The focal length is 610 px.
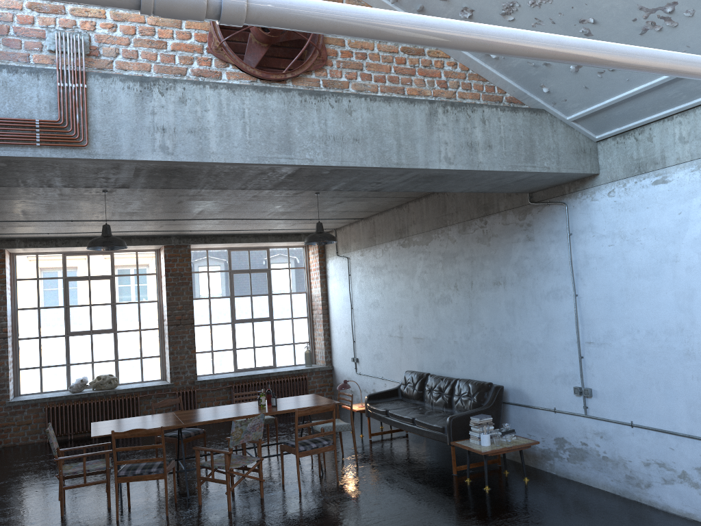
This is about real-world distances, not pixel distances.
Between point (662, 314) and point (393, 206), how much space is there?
5.67 metres

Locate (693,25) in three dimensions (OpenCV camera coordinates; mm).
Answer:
(2623, -1816, 4647)

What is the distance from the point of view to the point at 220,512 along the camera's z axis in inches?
266

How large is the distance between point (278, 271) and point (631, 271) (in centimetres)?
949

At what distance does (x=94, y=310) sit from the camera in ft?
42.1

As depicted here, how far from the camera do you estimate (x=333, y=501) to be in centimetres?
687

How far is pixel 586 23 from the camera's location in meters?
5.01

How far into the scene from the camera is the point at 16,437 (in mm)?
11388

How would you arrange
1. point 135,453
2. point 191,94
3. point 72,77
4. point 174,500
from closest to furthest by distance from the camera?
point 72,77 → point 191,94 → point 174,500 → point 135,453

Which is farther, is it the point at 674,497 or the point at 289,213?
the point at 289,213

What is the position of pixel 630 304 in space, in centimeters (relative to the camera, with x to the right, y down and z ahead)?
(286, 42, 622)

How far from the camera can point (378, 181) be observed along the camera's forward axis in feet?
20.1

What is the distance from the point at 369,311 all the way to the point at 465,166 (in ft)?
21.3

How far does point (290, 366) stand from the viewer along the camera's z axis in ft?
47.0

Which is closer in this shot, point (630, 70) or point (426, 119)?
point (630, 70)

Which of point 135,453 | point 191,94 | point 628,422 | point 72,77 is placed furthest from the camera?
point 135,453

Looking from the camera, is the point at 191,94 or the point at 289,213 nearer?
the point at 191,94

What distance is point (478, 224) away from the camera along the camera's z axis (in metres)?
8.57

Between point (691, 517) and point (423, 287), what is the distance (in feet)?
17.0

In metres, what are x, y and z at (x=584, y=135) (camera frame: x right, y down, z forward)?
(2.50, -1.36, 6.48)

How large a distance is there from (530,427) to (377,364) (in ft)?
14.5

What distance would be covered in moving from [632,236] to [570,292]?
107 cm

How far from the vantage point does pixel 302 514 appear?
6528mm
